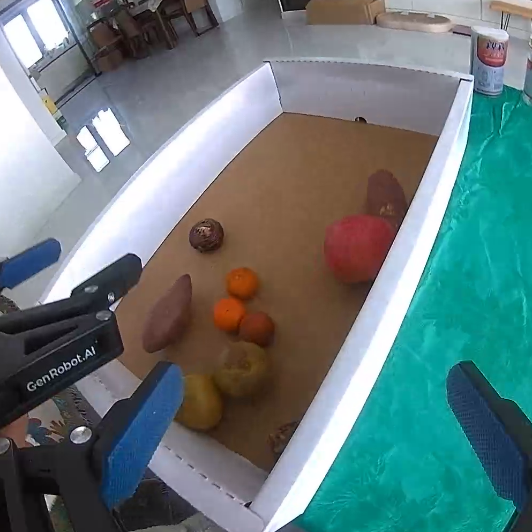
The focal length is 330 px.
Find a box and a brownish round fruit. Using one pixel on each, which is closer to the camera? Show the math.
Box: pixel (324, 9), depth ≈ 208.1 cm
Brownish round fruit: pixel (255, 329), depth ≈ 27.9 cm
Comparison: 27.9 < 208.1
Closer to the camera: brownish round fruit
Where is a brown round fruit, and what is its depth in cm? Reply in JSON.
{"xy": [244, 367], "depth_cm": 25.3}
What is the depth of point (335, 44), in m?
1.97
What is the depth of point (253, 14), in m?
3.04
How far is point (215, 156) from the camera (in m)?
0.39
